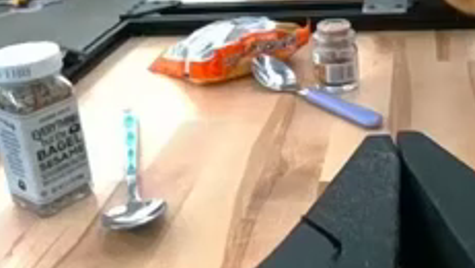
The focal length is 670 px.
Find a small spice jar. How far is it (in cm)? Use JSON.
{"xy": [33, 106], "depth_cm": 42.7}
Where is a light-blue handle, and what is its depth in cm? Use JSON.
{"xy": [354, 112], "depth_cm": 55.7}
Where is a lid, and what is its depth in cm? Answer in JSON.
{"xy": [25, 60], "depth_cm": 42.2}
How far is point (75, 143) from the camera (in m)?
0.453
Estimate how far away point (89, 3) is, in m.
4.120
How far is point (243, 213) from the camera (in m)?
0.435
